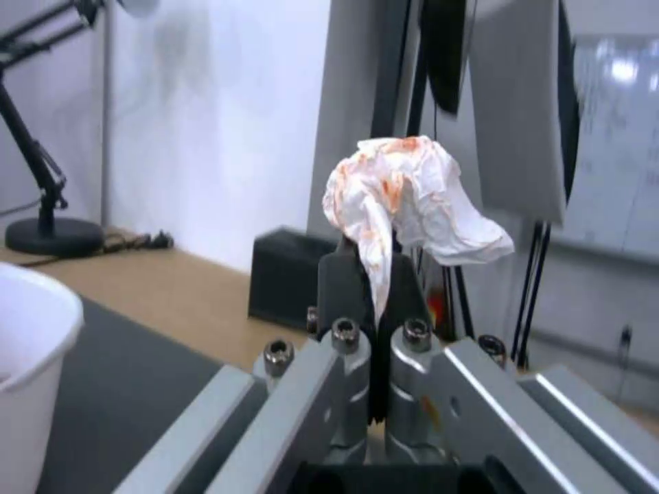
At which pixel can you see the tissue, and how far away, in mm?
[405, 196], 123 mm

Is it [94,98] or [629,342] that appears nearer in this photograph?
[94,98]

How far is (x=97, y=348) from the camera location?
37.9cm

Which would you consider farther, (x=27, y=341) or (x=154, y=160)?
(x=154, y=160)

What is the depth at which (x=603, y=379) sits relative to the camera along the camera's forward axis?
2.456 m

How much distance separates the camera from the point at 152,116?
76.3 cm

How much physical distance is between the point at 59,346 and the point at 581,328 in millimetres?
3118

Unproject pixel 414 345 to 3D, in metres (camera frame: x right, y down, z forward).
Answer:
(0.023, 0.020, 0.092)

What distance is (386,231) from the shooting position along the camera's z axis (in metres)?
0.116

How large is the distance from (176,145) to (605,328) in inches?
118.06

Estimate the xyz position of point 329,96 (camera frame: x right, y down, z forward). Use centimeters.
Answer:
(-0.5, -22.0, 64.4)

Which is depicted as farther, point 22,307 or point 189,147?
point 189,147

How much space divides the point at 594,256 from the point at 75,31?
3.033m

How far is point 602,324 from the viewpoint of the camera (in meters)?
2.457

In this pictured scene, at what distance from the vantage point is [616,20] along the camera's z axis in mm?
1920

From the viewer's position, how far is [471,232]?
12.0 cm

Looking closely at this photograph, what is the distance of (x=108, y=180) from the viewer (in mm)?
829

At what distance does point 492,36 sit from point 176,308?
1454 mm
